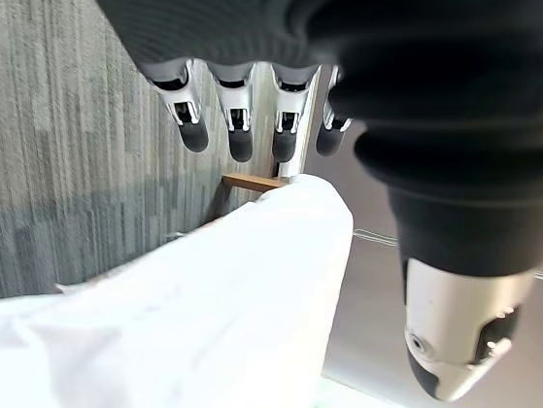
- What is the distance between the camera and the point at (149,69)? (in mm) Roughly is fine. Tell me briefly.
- Estimated at 94 millimeters.
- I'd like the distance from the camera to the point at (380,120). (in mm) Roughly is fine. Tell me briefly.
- 60 millimeters, roughly.
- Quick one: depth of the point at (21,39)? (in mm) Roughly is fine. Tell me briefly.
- Roughly 500 millimeters.
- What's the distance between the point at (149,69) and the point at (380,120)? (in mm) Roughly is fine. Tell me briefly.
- Best guess: 71 millimeters.
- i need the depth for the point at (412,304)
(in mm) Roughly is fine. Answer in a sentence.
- It's roughly 82 millimeters from the lens.
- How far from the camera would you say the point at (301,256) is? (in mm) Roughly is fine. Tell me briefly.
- Approximately 536 millimeters.
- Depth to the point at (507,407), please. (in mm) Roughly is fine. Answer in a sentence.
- The camera is 1243 millimeters from the point at (507,407).
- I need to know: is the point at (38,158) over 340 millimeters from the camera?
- Yep
